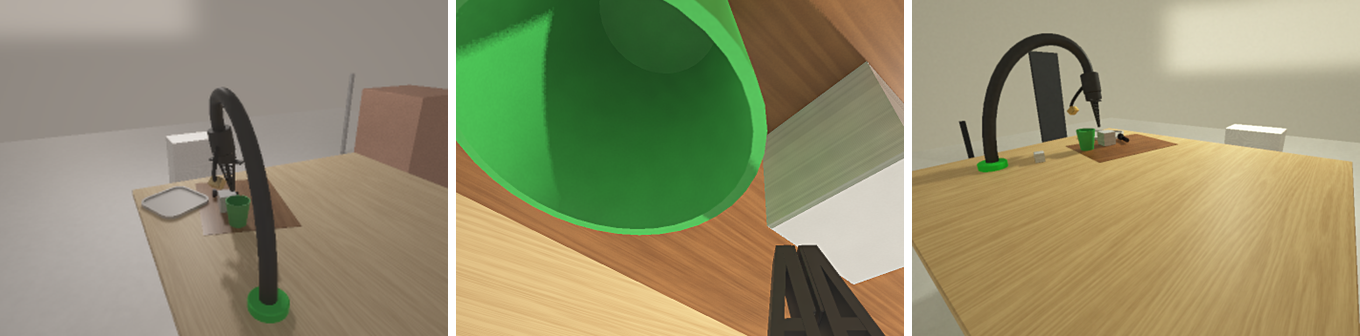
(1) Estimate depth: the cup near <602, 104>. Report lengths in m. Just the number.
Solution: 0.13
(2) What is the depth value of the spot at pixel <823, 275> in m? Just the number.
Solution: 0.09
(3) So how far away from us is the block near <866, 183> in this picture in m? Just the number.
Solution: 0.11
